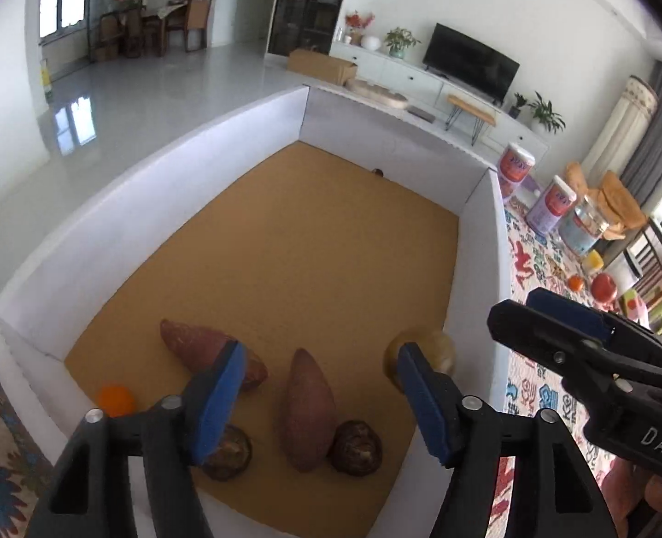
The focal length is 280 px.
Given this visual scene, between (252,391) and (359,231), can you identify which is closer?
(252,391)

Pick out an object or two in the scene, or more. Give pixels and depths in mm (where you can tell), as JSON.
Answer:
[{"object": "red apple", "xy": [603, 285]}, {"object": "reddish sweet potato", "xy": [307, 410], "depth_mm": 171}, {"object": "jar", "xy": [586, 230]}, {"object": "white-walled box", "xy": [480, 244], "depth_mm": 265}, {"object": "orange", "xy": [576, 283]}]

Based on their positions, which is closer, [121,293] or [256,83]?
[121,293]

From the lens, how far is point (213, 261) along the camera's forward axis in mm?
250

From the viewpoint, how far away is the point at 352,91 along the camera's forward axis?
226.2 cm

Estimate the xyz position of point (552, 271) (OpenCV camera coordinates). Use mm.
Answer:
(415, 4, 414)

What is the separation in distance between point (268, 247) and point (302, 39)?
10.650ft

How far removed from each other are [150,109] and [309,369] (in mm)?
2218

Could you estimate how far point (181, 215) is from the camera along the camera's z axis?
25.5 centimetres

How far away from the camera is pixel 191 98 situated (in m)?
1.685

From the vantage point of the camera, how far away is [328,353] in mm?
225

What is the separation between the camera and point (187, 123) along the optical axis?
1452 millimetres

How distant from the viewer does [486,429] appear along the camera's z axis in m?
0.062

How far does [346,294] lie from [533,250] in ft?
1.326

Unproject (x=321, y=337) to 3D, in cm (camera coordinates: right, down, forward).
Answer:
(-0.7, 5.7, 23.2)

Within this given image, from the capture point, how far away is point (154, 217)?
0.703 ft

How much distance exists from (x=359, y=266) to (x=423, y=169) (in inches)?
7.61

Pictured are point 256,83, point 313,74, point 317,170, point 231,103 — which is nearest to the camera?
point 317,170
